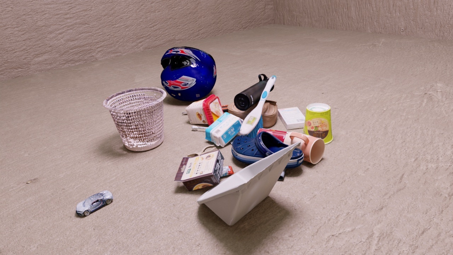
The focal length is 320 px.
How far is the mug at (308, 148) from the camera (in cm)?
103.1
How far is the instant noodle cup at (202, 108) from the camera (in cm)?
137.0
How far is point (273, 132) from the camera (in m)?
1.117
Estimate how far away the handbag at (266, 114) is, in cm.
133.5
